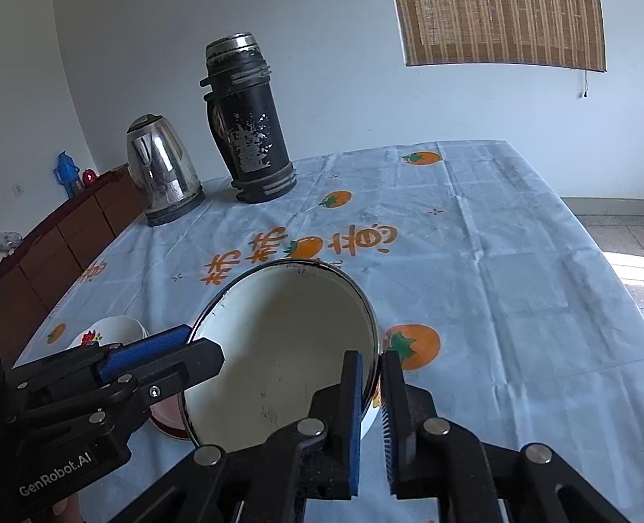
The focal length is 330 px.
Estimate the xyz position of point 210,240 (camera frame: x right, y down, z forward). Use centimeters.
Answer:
(-19.5, -3.8, 56.1)

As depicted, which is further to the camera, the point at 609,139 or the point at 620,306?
the point at 609,139

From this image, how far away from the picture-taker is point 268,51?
62.42 inches

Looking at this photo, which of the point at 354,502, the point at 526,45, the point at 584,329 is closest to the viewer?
the point at 354,502

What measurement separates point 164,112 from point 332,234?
6.836 feet

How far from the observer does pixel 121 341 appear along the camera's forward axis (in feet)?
1.13

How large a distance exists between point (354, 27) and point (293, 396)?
181.1 centimetres

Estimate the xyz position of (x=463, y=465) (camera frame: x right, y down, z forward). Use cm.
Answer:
(2.9, 4.5, 5.8)

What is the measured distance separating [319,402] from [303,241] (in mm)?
390

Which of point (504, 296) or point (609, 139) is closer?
point (504, 296)

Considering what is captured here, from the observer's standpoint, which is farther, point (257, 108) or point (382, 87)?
point (382, 87)

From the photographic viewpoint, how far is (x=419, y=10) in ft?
4.31

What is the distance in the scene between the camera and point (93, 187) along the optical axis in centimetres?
199.3

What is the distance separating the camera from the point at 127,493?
210 mm

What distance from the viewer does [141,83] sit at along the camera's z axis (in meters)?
1.82

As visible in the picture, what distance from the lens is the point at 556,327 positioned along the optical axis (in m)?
0.25

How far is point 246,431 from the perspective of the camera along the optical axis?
145 millimetres

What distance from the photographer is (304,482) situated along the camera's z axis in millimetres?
64

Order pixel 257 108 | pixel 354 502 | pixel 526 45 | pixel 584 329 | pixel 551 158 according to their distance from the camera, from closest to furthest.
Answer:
pixel 354 502, pixel 584 329, pixel 257 108, pixel 526 45, pixel 551 158

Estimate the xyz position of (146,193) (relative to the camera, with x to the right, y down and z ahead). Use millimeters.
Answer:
(-415, -158, 692)

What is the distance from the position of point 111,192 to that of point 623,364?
2.76 meters

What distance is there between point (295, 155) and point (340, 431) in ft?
6.52

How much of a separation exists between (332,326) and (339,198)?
0.44 metres
